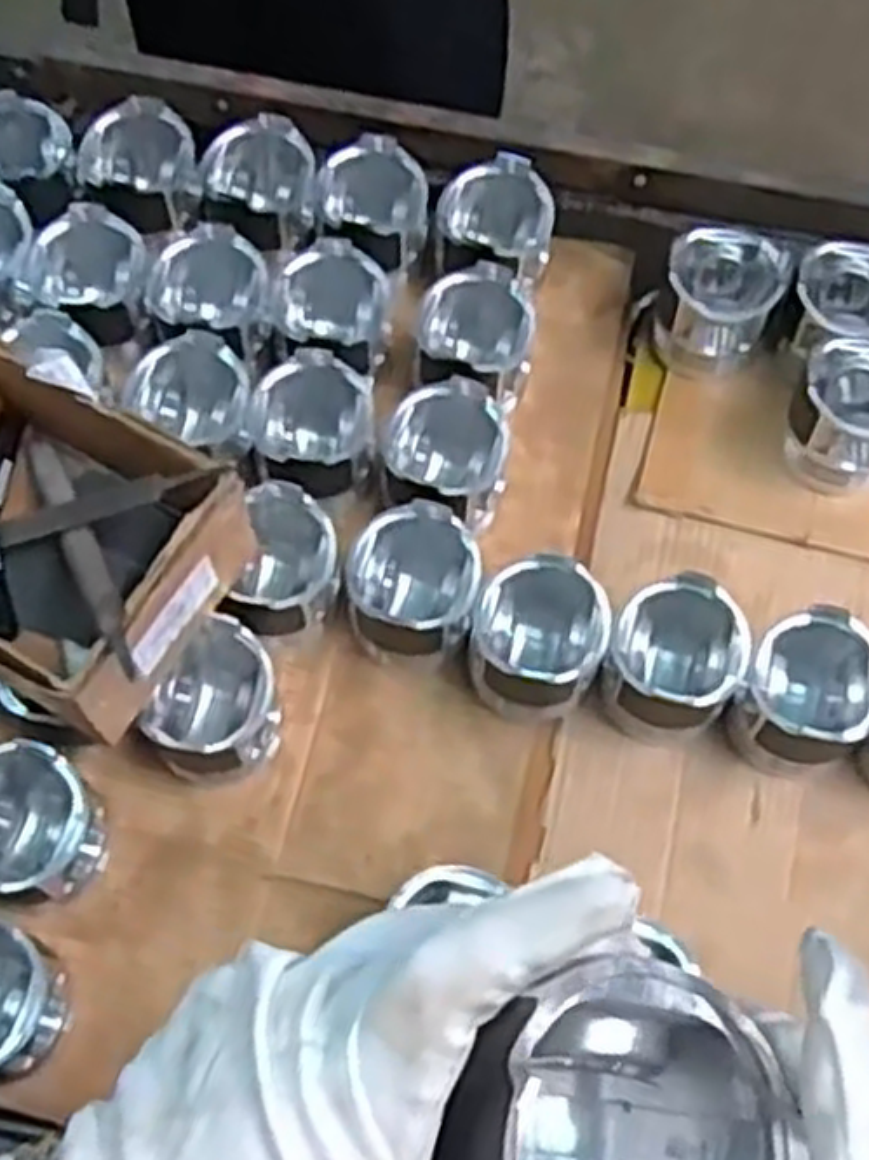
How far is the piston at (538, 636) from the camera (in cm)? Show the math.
Edge pixels: (538, 554), (538, 719)
True size ≈ 10.5 cm
Size in the image = 719 - 554 = 165 px
Focal length ≈ 1220 px
Depth = focal length × true size / size in the image = 1220 × 10.5 / 165 = 77.6 cm
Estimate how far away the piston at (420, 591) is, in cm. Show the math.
Edge pixels: (417, 500), (416, 663)
True size ≈ 10.6 cm
Size in the image = √((417 - 416)² + (663 - 500)²) = 163 px
Depth = focal length × true size / size in the image = 1220 × 10.6 / 163 = 79.3 cm
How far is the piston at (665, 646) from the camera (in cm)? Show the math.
Edge pixels: (678, 572), (678, 739)
True size ≈ 10.5 cm
Size in the image = 739 - 572 = 167 px
Depth = focal length × true size / size in the image = 1220 × 10.5 / 167 = 76.7 cm
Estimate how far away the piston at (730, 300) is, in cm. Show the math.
Edge pixels: (719, 227), (719, 374)
True size ≈ 10.8 cm
Size in the image = 374 - 227 = 147 px
Depth = focal length × true size / size in the image = 1220 × 10.8 / 147 = 89.6 cm
